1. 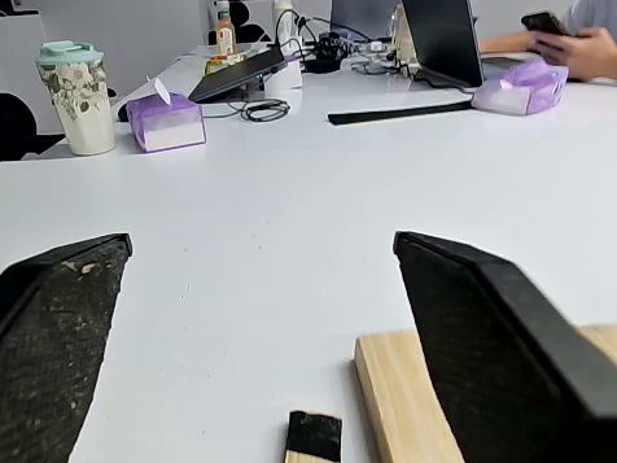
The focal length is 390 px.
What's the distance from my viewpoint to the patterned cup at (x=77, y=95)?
roughly 50.9 centimetres

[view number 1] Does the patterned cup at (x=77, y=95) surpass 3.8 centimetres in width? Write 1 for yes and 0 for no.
1

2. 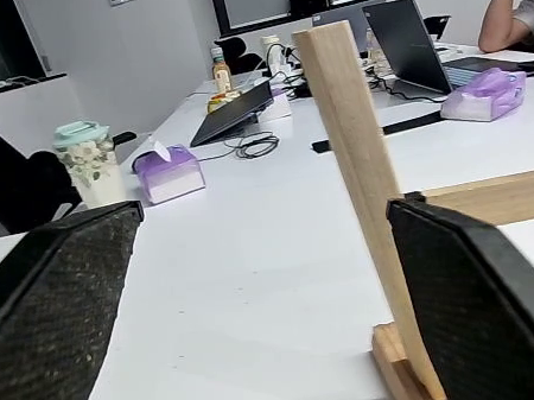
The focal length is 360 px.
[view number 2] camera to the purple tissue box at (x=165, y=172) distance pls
roughly 57.6 centimetres

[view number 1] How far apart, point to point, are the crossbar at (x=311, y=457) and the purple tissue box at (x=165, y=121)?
roughly 46.6 centimetres

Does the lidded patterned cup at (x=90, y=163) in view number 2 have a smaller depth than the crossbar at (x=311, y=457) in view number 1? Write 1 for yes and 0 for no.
0

